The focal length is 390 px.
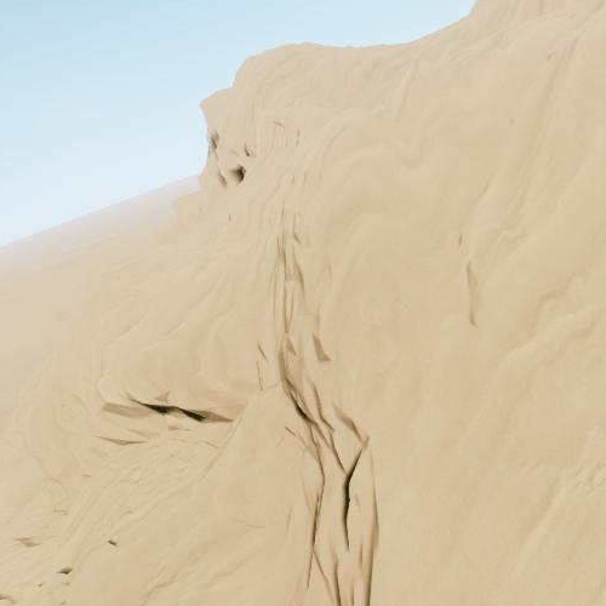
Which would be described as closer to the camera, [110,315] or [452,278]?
[452,278]

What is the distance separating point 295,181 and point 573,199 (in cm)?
729

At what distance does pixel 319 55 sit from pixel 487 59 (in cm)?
1188

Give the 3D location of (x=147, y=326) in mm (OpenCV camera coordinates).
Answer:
(-5461, 808, 14039)

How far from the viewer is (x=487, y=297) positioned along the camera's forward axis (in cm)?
881

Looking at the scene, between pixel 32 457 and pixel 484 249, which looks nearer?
pixel 484 249

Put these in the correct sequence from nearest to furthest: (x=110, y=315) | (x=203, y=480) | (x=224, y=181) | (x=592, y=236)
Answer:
(x=592, y=236) < (x=203, y=480) < (x=110, y=315) < (x=224, y=181)

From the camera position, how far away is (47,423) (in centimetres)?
1847

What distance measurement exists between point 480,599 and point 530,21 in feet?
55.1

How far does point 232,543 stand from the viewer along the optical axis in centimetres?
1221

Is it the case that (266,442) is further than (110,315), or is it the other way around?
(110,315)

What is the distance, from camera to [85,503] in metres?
14.9

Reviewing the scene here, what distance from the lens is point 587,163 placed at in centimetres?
964

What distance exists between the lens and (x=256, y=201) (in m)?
16.3

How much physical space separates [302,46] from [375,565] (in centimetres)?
2655

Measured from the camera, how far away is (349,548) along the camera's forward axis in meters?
8.62

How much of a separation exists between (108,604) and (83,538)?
3263 mm

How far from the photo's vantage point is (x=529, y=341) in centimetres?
831

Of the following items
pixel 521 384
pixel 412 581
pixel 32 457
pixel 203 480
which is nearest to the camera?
pixel 412 581

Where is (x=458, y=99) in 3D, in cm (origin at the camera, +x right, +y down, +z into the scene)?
(463, -604, 1110)

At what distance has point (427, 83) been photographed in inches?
428

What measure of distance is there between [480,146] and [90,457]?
2010 cm

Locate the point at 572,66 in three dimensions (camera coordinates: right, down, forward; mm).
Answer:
(7478, -6576, 10164)
